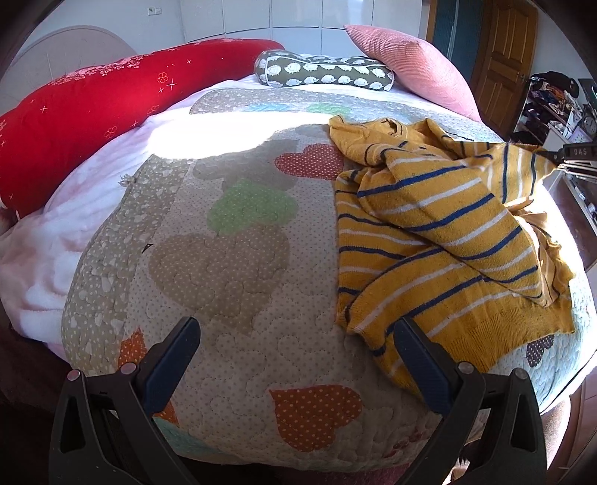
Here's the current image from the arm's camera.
depth at point (443,225): 156 millimeters
real distance point (234,372) to point (393,351): 106 millimeters
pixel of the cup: Not found
the heart-patterned quilt located at (231,231) depth: 217 millimeters
range to the small yellow sweater located at (440,239): 164 millimeters
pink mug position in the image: No pink mug in view
